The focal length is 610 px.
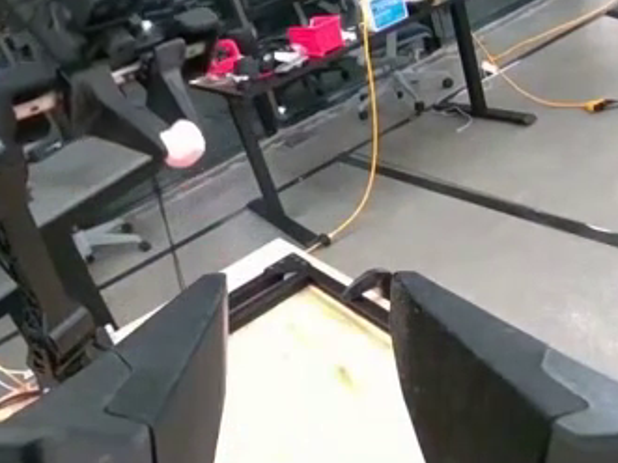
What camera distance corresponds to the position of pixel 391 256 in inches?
102.49

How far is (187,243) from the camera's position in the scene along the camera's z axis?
329.9cm

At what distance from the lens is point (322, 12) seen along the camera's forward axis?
12.739 feet

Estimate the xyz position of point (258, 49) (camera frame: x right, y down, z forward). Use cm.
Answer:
(-24.0, -85.7, 279.6)

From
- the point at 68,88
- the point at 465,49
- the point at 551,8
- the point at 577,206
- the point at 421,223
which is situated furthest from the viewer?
the point at 551,8

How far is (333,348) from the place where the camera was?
80.6 cm

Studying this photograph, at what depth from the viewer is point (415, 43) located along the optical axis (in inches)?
160.42

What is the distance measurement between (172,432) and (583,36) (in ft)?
15.439

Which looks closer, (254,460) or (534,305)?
(254,460)

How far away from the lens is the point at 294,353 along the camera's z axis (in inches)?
32.32

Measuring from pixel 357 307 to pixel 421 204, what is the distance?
83.28 inches

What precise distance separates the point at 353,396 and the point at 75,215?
80.3 cm

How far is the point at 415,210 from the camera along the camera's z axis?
2.874 meters

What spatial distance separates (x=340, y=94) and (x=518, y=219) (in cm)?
242.3

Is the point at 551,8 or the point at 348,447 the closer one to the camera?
the point at 348,447

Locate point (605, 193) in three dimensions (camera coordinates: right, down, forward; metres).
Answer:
(1.192, -0.159, 2.537)

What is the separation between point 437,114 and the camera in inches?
150.39

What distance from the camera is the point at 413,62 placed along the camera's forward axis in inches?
174.81

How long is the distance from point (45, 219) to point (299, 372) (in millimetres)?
726

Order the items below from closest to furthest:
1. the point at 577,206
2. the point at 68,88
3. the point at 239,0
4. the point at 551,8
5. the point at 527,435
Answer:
the point at 527,435 < the point at 68,88 < the point at 577,206 < the point at 239,0 < the point at 551,8

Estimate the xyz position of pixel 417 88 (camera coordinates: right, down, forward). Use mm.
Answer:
(740, -991, 4209)

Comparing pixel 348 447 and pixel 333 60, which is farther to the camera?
pixel 333 60

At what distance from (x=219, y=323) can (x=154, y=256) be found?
3305 mm
